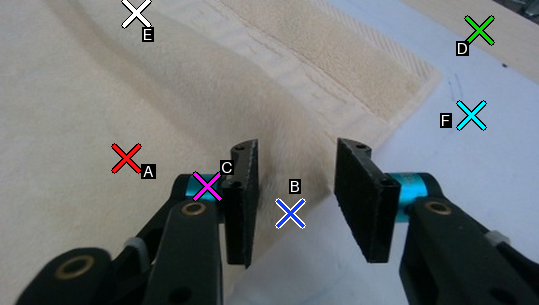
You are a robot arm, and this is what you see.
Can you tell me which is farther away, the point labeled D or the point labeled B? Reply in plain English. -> Ranking the point labeled D and the point labeled B by depth, the farther comes out as the point labeled D.
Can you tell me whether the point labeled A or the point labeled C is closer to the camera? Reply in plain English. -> Between the point labeled A and the point labeled C, the lens is nearest to the point labeled C.
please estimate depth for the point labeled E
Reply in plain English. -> From the lens, the point labeled E is about 18.0 cm away.
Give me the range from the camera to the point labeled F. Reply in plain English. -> The point labeled F sits 15.7 cm from the camera.
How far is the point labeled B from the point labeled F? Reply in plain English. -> The estimated distance from the point labeled F to the point labeled B is 12.2 cm.
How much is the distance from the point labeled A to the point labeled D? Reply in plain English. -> distance from the point labeled A to the point labeled D is roughly 23.4 cm
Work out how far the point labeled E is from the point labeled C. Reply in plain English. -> The distance separating the point labeled E and the point labeled C is roughly 15.7 cm.
